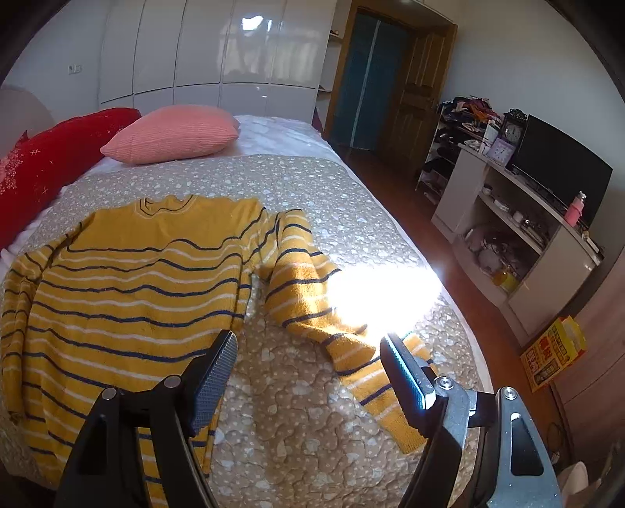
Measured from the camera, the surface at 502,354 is 841 millimetres away.
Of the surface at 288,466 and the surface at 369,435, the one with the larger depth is the surface at 369,435.
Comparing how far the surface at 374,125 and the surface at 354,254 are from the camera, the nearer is the surface at 354,254.
